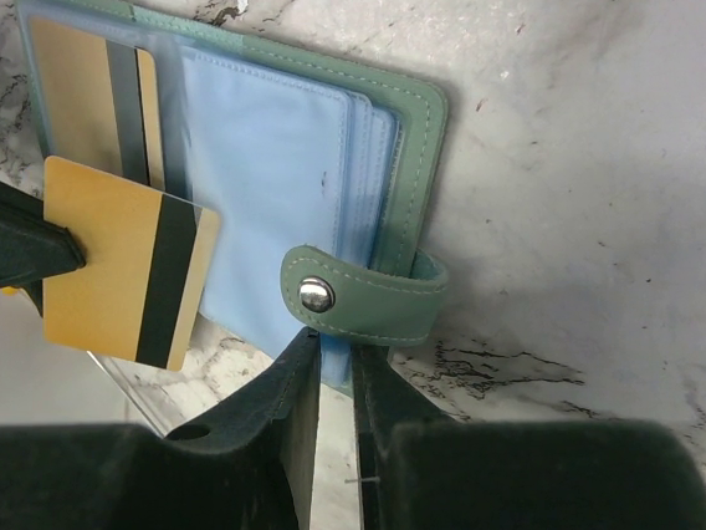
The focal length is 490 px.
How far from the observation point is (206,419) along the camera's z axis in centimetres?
7.9

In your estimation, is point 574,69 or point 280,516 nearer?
point 280,516

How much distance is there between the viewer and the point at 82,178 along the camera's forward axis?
0.497 ft

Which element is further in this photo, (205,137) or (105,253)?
(105,253)

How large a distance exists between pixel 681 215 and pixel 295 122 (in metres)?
0.09

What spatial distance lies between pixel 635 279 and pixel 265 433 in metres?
0.08

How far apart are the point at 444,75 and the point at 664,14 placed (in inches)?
1.64

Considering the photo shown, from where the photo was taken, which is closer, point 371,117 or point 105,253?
point 371,117

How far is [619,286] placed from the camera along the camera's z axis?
0.352 ft

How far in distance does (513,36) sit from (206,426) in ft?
0.30

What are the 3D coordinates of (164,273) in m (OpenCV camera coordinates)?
(-0.066, 0.003, 0.170)

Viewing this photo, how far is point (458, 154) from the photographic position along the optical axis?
114 mm

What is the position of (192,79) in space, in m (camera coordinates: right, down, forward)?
(-0.044, -0.051, 0.134)

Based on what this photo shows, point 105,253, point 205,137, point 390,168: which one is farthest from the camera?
point 105,253

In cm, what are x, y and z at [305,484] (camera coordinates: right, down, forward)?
(-1.1, 4.8, 10.6)

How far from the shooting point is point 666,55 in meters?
0.09

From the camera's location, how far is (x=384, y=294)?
0.12 metres

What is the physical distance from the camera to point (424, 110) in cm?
11.0

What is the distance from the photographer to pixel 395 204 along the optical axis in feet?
0.40

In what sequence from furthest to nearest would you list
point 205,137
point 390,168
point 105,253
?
point 105,253
point 205,137
point 390,168

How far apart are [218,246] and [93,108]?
60 mm

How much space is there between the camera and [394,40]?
0.366 feet

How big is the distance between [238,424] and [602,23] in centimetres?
9.6
